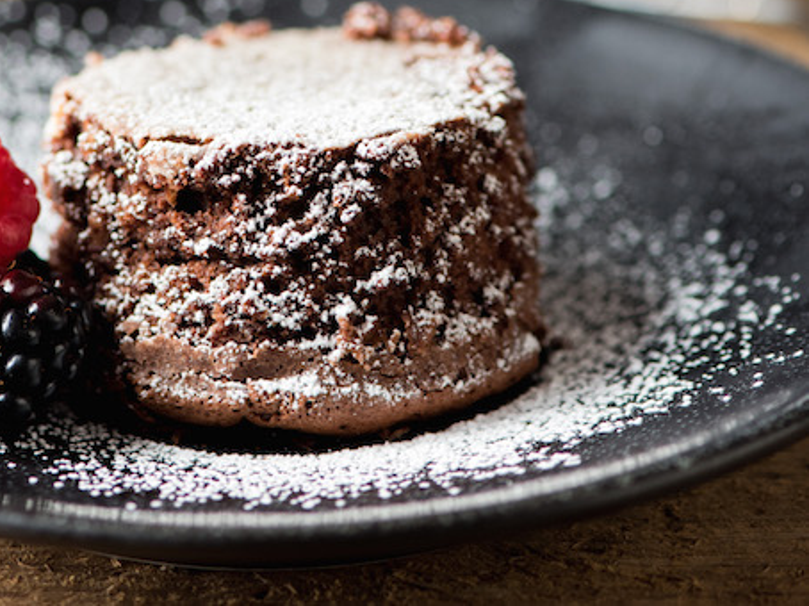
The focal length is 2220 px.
the chocolate cake at (305, 221) observed depth:
28 cm
Euclidean the point at (474, 109)–the chocolate cake at (305, 221):
3 cm
the point at (180, 230) z-depth:
28 cm
the point at (808, 84) distance from lens:
33 cm
real distance the point at (180, 230) to the point at (433, 289):
3 cm
